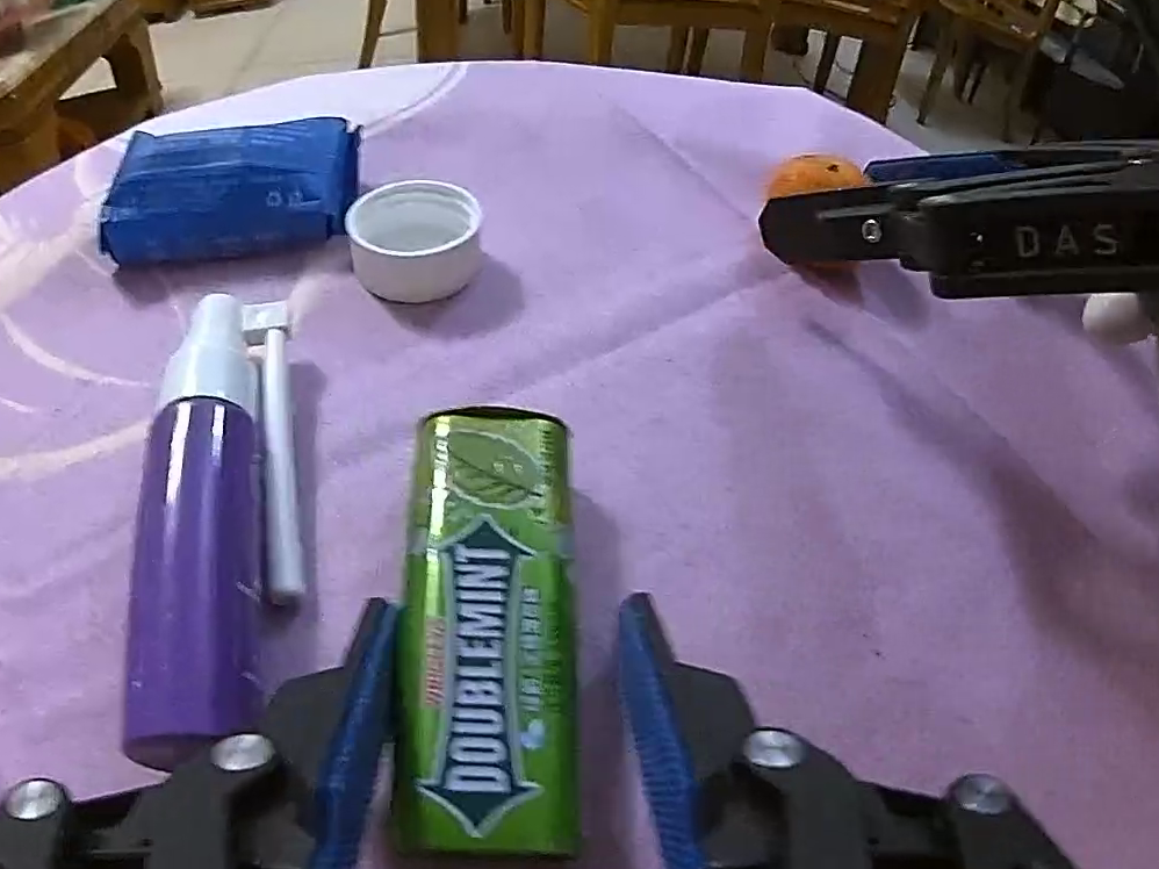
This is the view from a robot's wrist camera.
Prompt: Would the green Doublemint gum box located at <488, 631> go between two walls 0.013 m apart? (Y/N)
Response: N

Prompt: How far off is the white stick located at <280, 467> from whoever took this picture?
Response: about 0.146 m

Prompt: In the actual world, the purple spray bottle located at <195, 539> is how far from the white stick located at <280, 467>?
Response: about 0.031 m

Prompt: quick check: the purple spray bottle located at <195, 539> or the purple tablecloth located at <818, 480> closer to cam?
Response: the purple spray bottle

